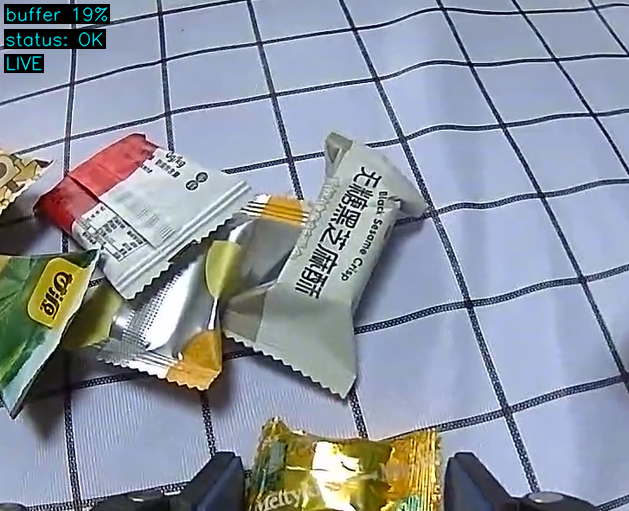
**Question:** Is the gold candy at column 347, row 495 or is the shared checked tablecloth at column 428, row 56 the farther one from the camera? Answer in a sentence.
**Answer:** Measured from the camera, the farther of the gold candy at column 347, row 495 and the shared checked tablecloth at column 428, row 56 is the shared checked tablecloth.

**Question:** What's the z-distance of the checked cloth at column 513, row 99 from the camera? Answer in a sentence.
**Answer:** The z-distance from the camera to the checked cloth at column 513, row 99 is 0.243 m.

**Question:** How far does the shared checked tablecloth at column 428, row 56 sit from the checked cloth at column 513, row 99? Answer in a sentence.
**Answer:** The distance from the checked cloth at column 513, row 99 to the shared checked tablecloth at column 428, row 56 is 0.039 m.

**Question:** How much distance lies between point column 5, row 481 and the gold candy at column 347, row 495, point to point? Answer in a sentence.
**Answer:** The distance of point column 5, row 481 from the gold candy at column 347, row 495 is about 0.099 m.

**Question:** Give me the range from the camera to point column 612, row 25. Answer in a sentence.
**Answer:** The camera sees point column 612, row 25 at a depth of 0.275 m.

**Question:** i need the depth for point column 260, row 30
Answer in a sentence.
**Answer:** In camera coordinates, point column 260, row 30 has a depth of 0.271 m.

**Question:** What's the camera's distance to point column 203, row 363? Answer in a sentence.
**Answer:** The depth of point column 203, row 363 is 0.164 m.

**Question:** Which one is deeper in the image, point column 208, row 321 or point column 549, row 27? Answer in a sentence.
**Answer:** Between point column 549, row 27 and point column 208, row 321, the more distant from the lens is point column 549, row 27.

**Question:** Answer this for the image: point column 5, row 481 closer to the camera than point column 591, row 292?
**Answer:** Yep.

